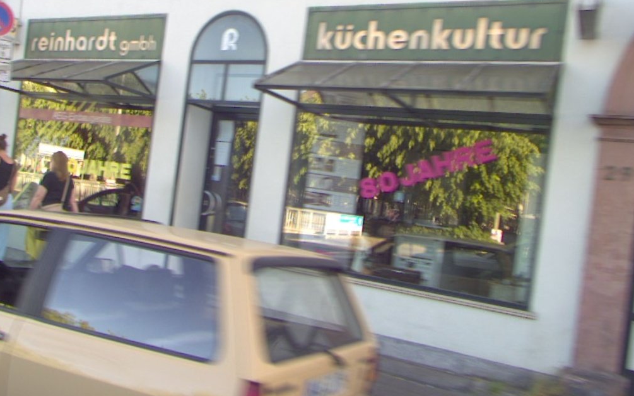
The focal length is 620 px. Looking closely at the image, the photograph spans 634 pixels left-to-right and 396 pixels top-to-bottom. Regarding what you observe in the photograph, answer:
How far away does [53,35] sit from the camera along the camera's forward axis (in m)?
8.86

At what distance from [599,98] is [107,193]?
7.83 m

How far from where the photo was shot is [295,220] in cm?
745

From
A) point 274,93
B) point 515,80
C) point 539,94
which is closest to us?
point 539,94

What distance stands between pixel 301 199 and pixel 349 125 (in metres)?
1.03

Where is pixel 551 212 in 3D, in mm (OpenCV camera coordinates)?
(2141, 129, 6035)

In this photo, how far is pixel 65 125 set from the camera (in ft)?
31.2

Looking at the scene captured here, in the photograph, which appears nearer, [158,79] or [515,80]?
[515,80]

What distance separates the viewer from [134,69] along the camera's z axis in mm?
7557

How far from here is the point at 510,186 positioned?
11611 millimetres

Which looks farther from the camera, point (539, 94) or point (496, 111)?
point (496, 111)

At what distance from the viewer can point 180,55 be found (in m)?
7.86

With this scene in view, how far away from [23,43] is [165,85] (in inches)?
114

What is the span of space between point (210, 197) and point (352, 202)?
2.07m

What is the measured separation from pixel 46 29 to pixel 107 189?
2901mm

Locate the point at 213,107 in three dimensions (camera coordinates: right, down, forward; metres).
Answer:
(-1.41, -1.18, 8.30)

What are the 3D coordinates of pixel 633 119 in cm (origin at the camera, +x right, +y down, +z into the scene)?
(269, -65, 570)

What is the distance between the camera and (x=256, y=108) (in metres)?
8.06

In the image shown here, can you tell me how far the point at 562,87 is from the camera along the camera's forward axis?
19.8 feet

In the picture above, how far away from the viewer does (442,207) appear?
12.1 m

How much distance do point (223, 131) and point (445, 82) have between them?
3582mm

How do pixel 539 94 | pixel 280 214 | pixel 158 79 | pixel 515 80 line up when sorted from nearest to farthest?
pixel 539 94, pixel 515 80, pixel 280 214, pixel 158 79
